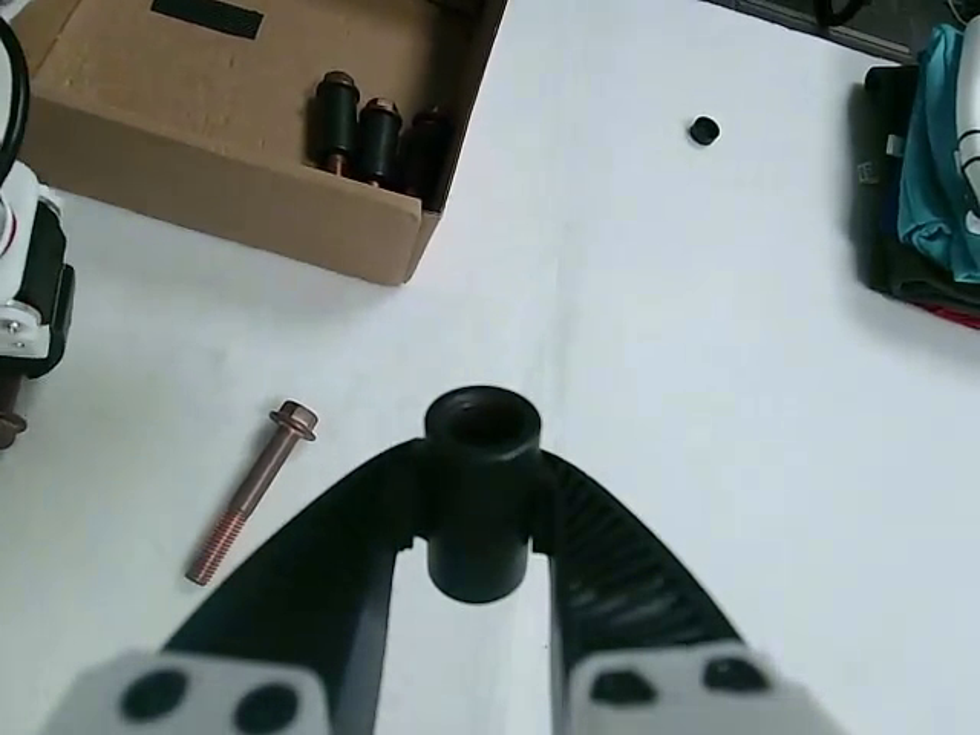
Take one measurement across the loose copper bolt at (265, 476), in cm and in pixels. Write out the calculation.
Real span ≈ 7.1 cm
Edge pixels: (210, 581), (302, 406)
Apparent span = √((302 − 210)² + (581 − 406)²) = 198 px
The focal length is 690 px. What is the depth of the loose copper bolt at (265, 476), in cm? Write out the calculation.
Depth = focal length × real span ÷ apparent span = 690 × 7.1 ÷ 198 = 24.7 cm
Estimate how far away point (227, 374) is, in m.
0.283
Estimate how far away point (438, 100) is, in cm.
35.6
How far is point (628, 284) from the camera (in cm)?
35.0
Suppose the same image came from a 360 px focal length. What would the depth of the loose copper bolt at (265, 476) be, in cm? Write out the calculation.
Depth = focal length × real span ÷ apparent span = 360 × 7.1 ÷ 198 = 12.9 cm
